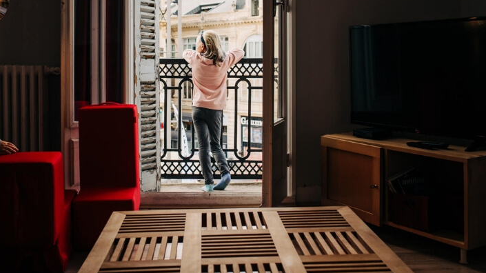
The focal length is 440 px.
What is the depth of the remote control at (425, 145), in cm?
241.7
